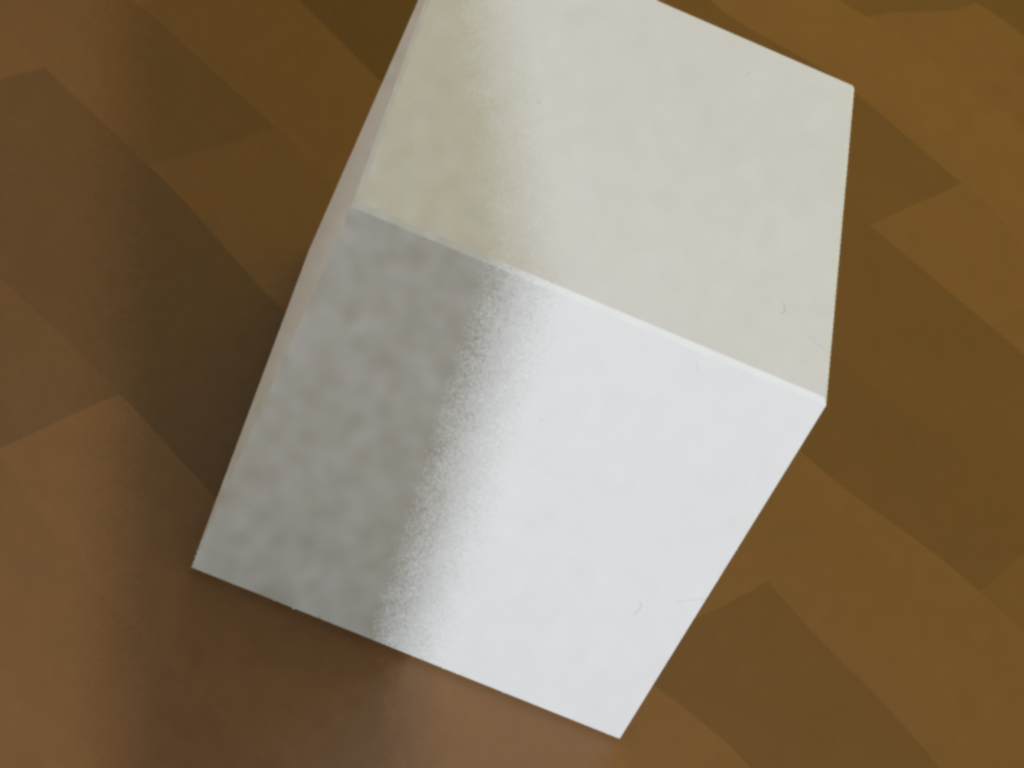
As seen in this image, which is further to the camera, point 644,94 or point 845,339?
point 845,339

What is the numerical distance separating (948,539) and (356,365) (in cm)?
17.8

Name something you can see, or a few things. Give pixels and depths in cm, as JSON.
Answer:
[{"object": "box", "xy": [546, 346], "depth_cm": 44.5}]

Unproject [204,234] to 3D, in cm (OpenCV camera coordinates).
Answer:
(-6.3, -3.1, 55.9)

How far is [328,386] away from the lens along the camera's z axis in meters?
0.456

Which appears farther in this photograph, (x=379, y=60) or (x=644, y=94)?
(x=379, y=60)

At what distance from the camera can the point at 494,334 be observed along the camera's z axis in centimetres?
44.5

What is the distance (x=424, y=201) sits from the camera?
0.441 metres

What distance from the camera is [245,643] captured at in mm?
478

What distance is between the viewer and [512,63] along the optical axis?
0.483 m

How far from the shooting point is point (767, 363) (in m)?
0.445

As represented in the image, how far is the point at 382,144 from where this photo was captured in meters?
0.449

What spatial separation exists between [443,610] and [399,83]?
0.094 metres

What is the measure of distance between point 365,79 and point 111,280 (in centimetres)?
11.0

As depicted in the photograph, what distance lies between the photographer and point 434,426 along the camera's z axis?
458 mm

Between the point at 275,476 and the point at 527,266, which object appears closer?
the point at 527,266

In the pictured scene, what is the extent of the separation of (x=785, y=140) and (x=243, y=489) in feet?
0.391

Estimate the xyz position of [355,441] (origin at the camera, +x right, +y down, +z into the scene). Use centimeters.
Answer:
(-2.7, 1.0, 46.3)
